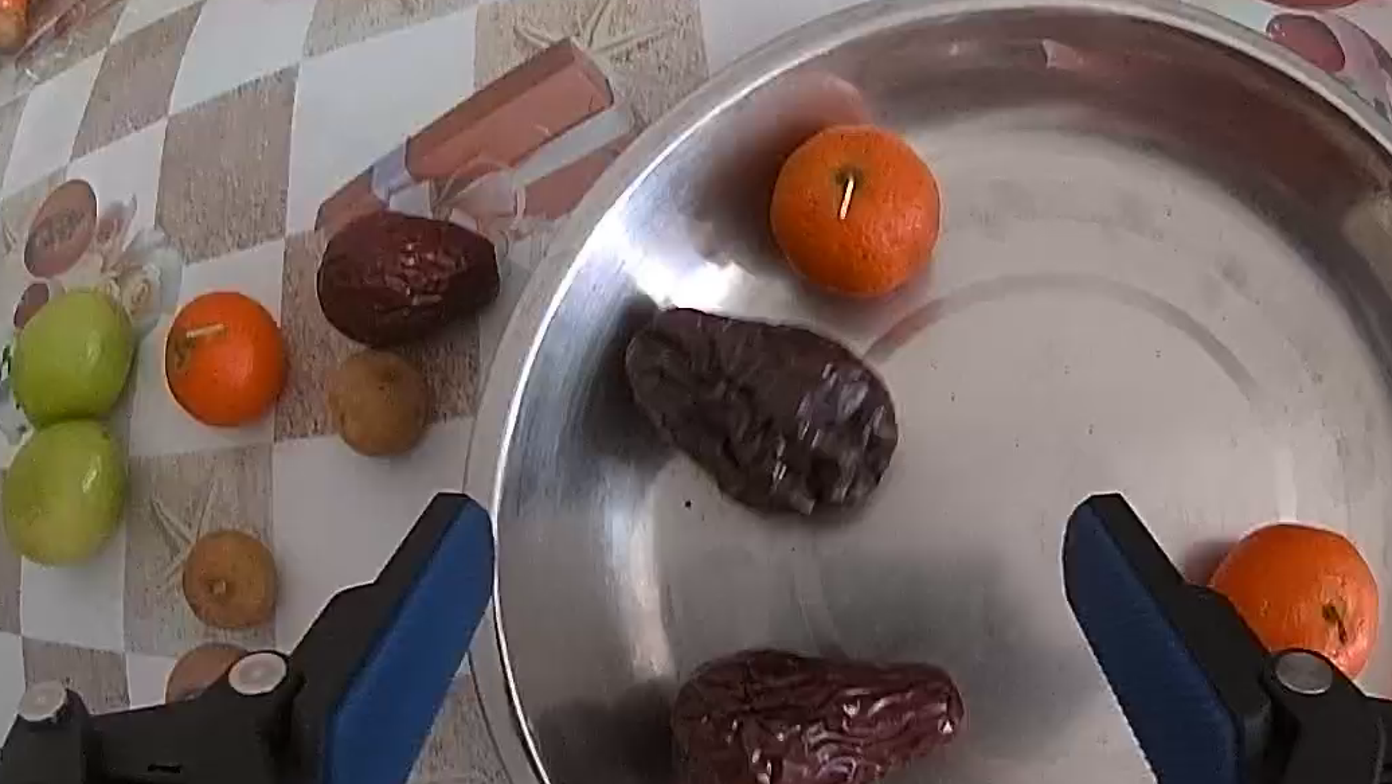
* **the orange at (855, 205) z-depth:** 16.0 cm
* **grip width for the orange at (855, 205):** 3.4 cm
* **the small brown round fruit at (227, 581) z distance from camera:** 15.2 cm
